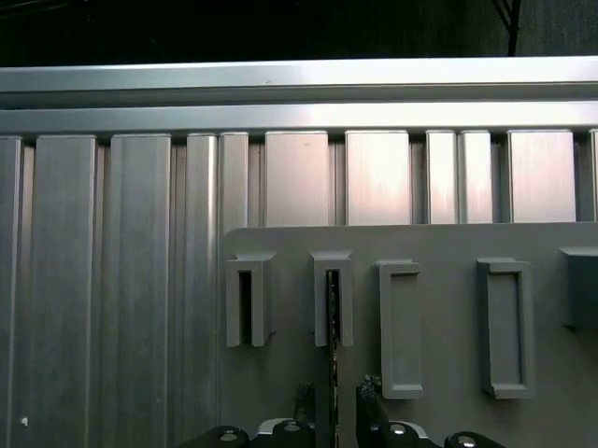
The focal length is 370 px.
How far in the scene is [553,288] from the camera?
172mm

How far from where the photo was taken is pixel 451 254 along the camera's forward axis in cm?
17.2

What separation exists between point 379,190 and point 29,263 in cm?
17.8

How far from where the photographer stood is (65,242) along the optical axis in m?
0.18

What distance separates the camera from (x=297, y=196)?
0.594ft

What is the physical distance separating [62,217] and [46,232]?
11 mm

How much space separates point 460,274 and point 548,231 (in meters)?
0.05

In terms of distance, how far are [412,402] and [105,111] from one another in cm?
20.5

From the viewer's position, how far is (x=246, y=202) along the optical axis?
182 millimetres

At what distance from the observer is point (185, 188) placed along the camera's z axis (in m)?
0.18

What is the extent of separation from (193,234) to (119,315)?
54 millimetres

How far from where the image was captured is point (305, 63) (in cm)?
18.3

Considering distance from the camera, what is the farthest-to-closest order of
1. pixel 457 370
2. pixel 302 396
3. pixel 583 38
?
pixel 583 38, pixel 457 370, pixel 302 396

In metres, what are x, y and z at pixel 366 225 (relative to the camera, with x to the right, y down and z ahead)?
(0.033, -0.002, 0.179)

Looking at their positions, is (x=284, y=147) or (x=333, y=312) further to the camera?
(x=284, y=147)

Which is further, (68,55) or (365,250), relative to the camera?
(68,55)

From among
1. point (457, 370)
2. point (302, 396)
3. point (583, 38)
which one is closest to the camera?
point (302, 396)

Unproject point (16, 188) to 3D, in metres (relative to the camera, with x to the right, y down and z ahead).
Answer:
(-0.142, -0.021, 0.185)

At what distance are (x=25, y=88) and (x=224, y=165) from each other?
10.9 cm

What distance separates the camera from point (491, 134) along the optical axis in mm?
184

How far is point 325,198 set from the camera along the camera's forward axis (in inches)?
7.12

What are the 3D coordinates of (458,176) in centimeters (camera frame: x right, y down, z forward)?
(7.9, -2.6, 18.1)

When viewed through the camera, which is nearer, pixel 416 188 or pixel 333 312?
pixel 333 312
